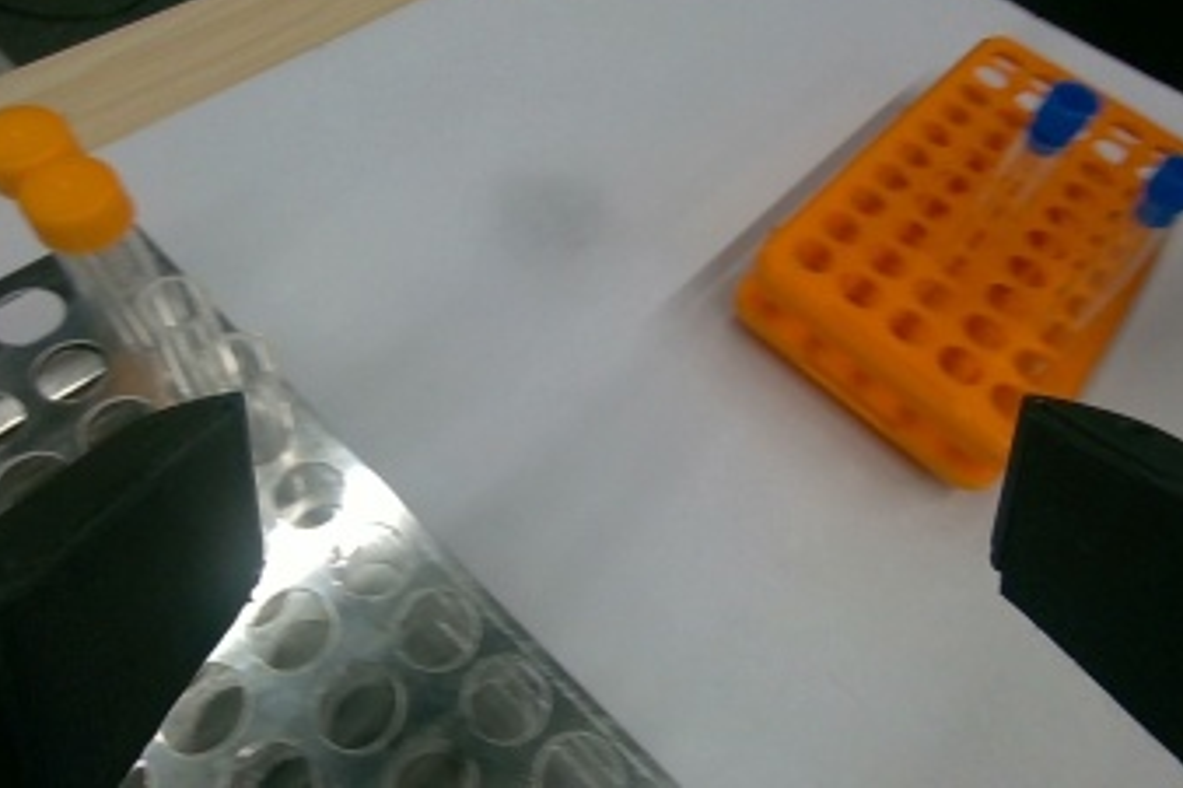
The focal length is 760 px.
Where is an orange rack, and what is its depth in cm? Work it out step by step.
Position in the image: (929, 341)
Edges: (861, 151), (1105, 345)
Size in the image = √((1105 - 861)² + (345 - 151)²) = 312 px
Real size ≈ 12.4 cm
Depth = focal length · real size / size in the image = 760 · 12.4 / 312 = 30.2 cm
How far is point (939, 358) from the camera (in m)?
0.285
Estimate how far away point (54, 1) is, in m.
1.339
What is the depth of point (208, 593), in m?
0.078
